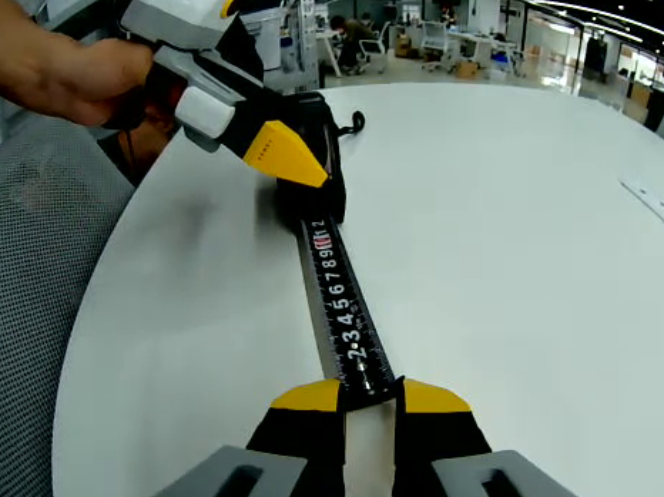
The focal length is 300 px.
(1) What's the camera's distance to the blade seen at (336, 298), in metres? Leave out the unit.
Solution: 0.150
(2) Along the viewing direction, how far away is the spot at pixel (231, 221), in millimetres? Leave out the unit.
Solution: 240
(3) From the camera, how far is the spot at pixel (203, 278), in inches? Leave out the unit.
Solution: 7.7
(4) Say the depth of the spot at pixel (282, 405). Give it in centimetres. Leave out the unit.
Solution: 8.6
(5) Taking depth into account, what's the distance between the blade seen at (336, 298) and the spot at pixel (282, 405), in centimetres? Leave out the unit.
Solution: 7.1
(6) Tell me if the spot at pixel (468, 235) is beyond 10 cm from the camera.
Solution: Yes.
